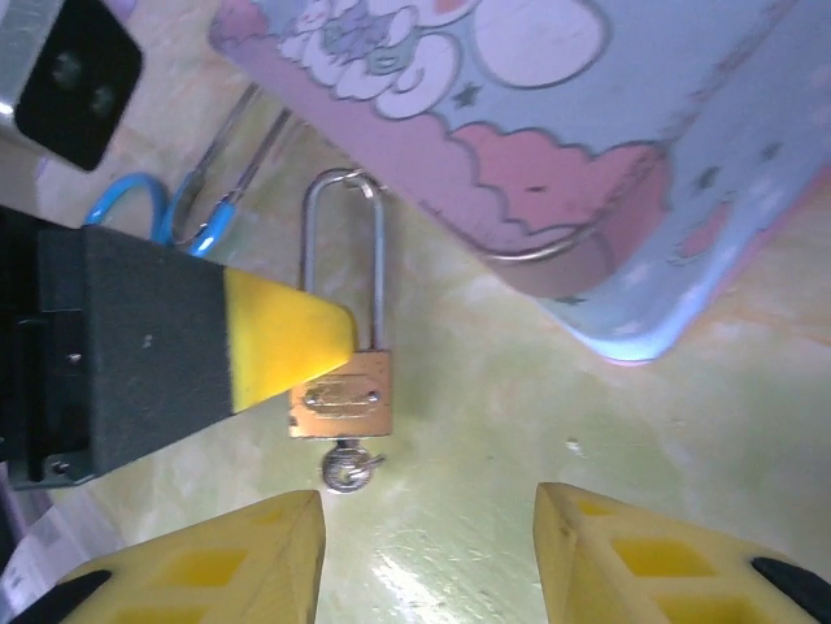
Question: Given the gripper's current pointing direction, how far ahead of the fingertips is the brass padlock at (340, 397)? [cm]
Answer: About 5.3 cm.

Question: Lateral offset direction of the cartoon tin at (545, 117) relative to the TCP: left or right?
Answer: Right.

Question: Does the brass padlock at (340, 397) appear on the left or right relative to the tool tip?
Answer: Left.

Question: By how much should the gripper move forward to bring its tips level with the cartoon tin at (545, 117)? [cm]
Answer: About 1.9 cm.

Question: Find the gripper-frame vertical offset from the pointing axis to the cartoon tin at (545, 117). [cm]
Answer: Up: 6.6 cm.

